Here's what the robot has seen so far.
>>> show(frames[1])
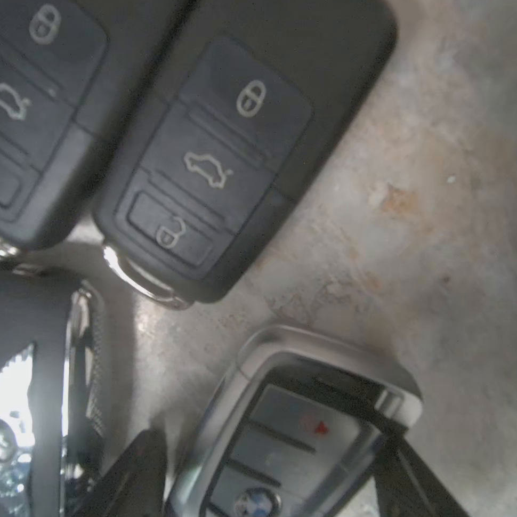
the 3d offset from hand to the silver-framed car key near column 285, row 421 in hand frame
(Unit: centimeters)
right: 0.3, up: 1.4, back: 0.6

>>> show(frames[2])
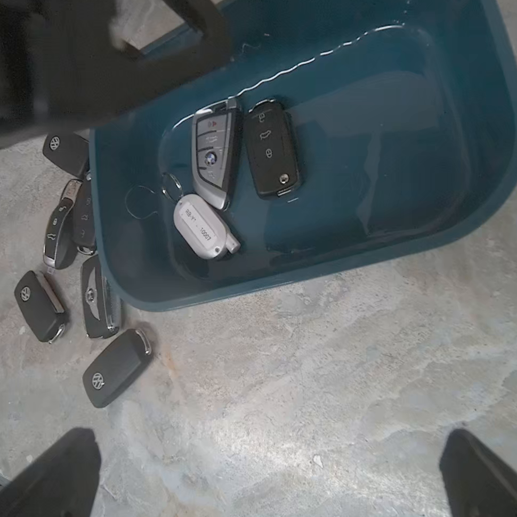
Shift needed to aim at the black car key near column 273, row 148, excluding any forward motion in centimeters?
right: 0.1, up: 2.5

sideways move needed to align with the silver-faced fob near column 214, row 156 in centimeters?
left: 4.4

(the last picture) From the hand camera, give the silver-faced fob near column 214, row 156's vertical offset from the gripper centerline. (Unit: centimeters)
up: 1.5

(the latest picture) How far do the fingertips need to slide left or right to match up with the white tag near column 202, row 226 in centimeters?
left: 5.2

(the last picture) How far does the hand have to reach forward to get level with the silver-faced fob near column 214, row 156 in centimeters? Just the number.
20.6

